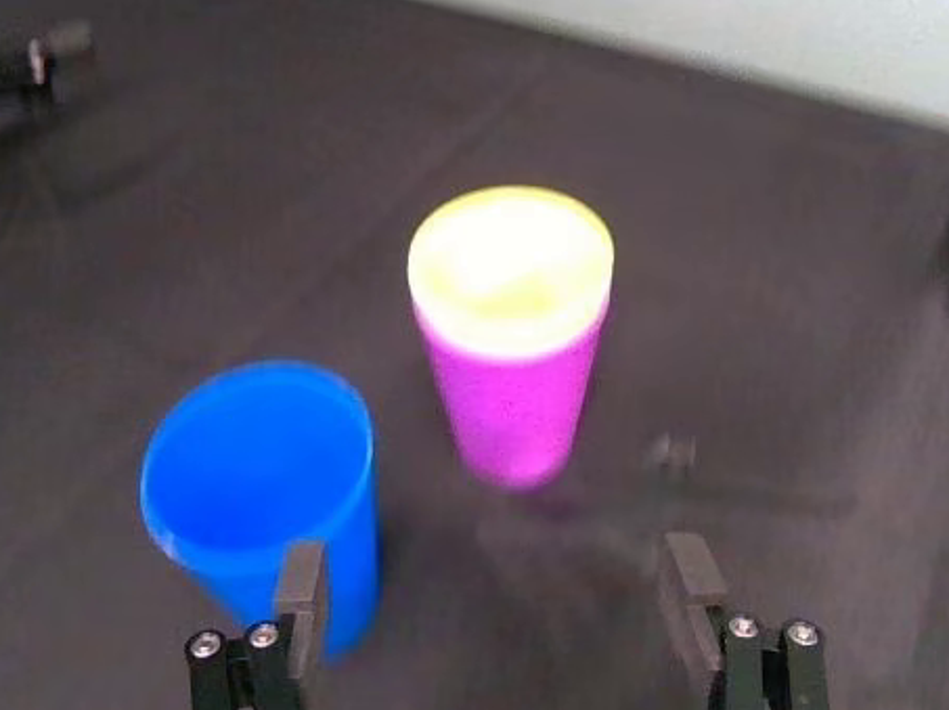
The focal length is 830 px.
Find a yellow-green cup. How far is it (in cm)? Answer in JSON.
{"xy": [512, 254], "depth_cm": 26.4}
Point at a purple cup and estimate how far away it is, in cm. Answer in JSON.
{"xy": [512, 398], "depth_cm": 26.0}
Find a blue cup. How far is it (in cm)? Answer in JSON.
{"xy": [262, 484], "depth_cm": 27.3}
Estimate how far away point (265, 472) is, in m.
0.271
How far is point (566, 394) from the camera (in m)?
0.269
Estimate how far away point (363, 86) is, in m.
0.523
